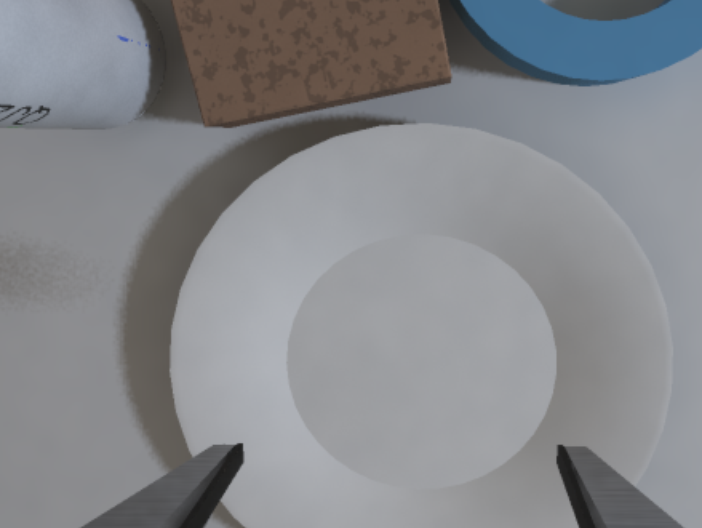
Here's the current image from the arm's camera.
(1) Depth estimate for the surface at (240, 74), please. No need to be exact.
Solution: 200 millimeters
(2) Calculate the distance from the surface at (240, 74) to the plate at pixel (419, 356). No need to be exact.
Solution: 121 millimeters
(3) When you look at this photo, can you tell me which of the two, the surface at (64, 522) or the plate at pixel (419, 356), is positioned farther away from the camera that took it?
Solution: the surface at (64, 522)
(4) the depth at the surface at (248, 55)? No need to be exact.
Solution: 198 millimeters
